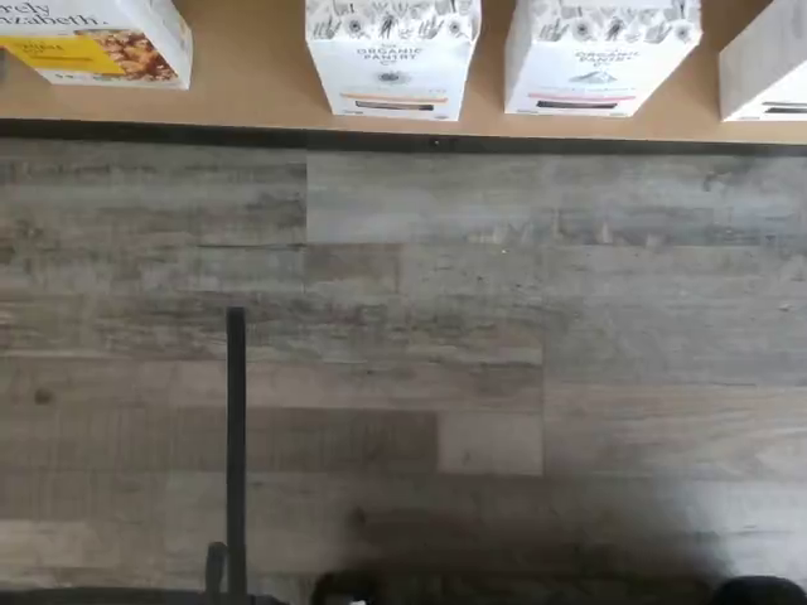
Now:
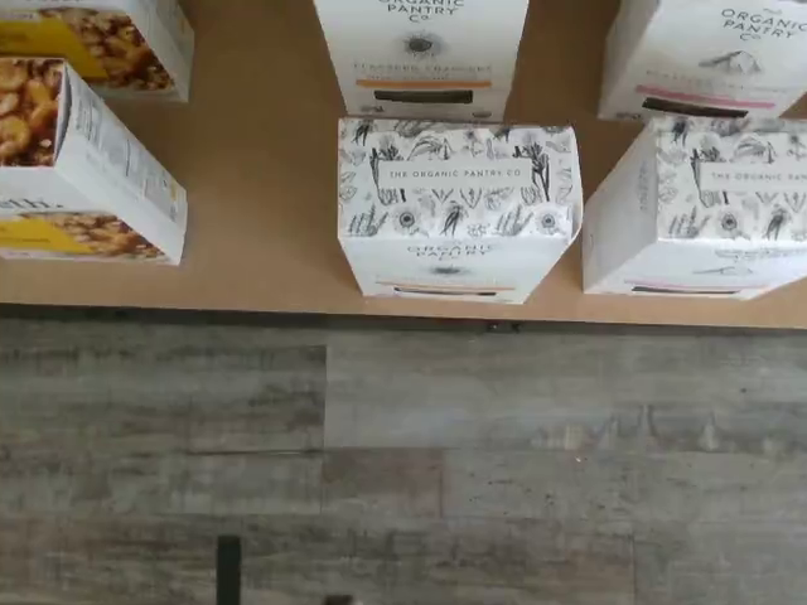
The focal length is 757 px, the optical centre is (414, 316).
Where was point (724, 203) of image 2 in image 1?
[578, 16]
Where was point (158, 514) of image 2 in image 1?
[179, 292]
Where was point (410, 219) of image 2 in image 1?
[357, 26]
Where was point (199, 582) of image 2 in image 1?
[214, 342]
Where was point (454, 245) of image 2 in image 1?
[390, 48]
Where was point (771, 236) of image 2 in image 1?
[611, 39]
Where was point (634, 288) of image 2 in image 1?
[538, 103]
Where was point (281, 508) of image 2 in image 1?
[274, 288]
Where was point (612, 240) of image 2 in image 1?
[516, 58]
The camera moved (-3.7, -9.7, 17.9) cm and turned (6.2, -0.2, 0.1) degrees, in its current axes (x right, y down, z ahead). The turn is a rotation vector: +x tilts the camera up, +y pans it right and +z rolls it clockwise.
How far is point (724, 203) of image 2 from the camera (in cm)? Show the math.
Same point in image 1: (578, 16)
Lens distortion: small
Without the rotation = (578, 16) rotated by (-6.2, 0.2, -0.1) degrees = (574, 107)
Shift in x = 574 − 724 = -150 px
Pixels from centre = 574 − 414 = 160 px
Depth = (focal length × move right − pixels from centre × move ahead) ÷ shift = (757 × (-3.7) − 160 × 17.9) ÷ (-150) = (-2800.9 − 2864) ÷ (-150) = -5664.9 ÷ (-150) = 37.8 cm
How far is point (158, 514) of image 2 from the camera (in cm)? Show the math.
Same point in image 1: (179, 292)
Lens distortion: small
Without the rotation = (179, 292) rotated by (-6.2, 0.2, -0.1) degrees = (181, 374)
Shift in y = 374 − 514 = -140 px
Pixels from centre = 374 − 316 = 58 px
Depth = (focal length × move down − pixels from centre × move ahead) ÷ shift = (757 × (-9.7) − 58 × 17.9) ÷ (-140) = (-7342.9 − 1038.2) ÷ (-140) = -8381.1 ÷ (-140) = 59.9 cm
